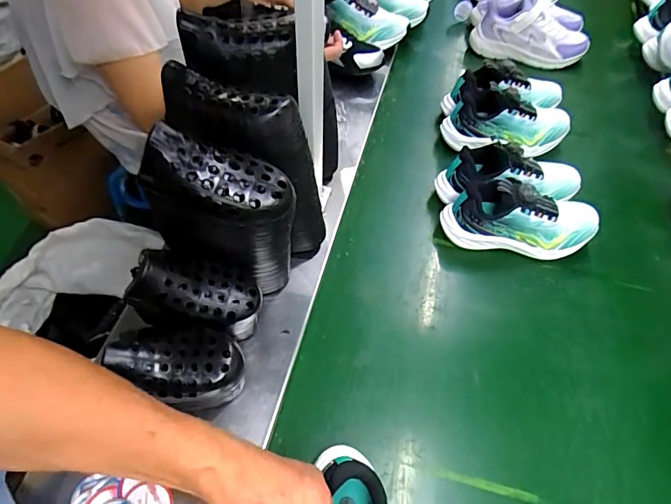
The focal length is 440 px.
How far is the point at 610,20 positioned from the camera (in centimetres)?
115.0

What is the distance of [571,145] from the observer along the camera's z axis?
2.722 ft

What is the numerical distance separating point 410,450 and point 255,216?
0.331 m

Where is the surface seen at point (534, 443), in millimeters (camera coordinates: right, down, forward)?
(239, 230, 528)

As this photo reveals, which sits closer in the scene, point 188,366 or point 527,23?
point 188,366

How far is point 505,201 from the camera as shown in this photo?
24.81 inches

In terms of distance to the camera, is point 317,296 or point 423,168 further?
point 423,168

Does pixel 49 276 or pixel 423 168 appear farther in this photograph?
pixel 49 276

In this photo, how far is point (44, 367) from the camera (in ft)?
0.959

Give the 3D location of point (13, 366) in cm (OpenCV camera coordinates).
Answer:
(-20.6, 7.3, 28.2)

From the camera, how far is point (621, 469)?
1.664 feet

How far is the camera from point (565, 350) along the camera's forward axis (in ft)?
1.949

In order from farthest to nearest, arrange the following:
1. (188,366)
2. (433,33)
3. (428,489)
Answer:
(433,33) > (428,489) > (188,366)

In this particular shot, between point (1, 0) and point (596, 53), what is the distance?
79.68 inches

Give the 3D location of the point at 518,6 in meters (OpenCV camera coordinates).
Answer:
(0.384, -0.516, 0.925)

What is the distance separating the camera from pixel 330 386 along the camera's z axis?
0.555m

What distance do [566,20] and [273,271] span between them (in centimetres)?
89.0

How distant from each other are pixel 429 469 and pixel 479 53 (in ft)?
2.874

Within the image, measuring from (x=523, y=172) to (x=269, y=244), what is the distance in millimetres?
428

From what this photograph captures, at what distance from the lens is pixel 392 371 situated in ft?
1.890

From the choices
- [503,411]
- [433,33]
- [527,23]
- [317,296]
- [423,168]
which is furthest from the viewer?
[433,33]

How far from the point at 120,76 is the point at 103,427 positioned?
593 mm

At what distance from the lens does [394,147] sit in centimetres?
81.2
